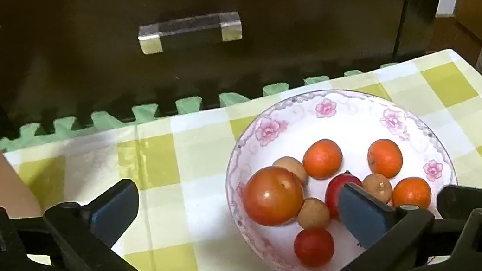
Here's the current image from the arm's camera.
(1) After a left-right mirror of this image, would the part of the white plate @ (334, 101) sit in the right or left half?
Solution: left
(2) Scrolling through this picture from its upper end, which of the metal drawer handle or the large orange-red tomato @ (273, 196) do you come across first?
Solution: the metal drawer handle
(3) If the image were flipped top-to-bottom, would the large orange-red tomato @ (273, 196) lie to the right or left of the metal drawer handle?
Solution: right
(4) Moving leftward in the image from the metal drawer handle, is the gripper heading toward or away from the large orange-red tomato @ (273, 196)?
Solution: away from
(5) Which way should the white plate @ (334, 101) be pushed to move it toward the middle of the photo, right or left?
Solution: left
